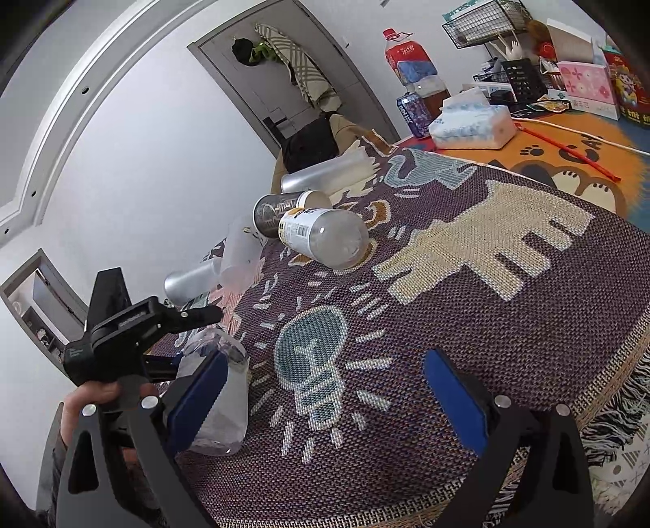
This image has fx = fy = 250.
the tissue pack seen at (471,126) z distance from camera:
28.5 cm
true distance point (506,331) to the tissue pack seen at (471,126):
33.5 cm
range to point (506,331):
12.1 cm
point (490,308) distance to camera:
13.9 cm
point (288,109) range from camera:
147.6 cm
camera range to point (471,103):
27.5 cm
